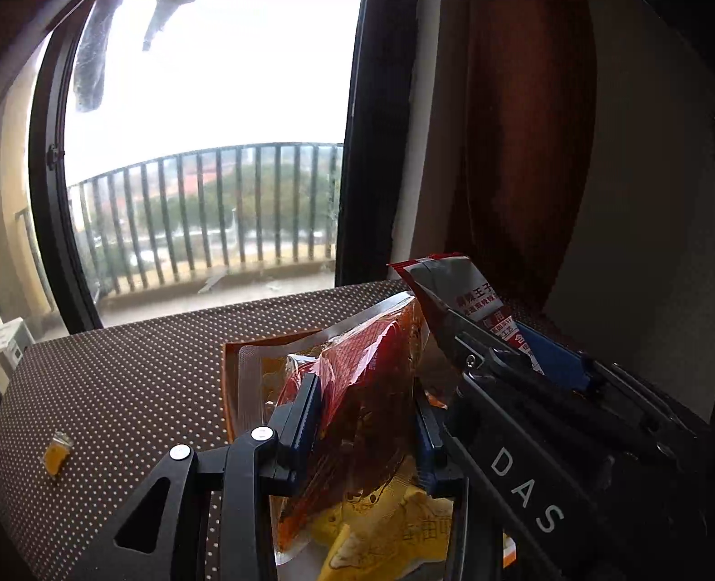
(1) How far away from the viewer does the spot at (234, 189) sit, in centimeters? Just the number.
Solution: 53.1
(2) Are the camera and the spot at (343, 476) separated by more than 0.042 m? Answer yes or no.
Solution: yes
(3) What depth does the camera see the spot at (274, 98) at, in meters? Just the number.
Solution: 0.461
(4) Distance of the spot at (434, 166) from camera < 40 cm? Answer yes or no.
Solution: no
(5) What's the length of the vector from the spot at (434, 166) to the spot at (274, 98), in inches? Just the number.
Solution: 14.3
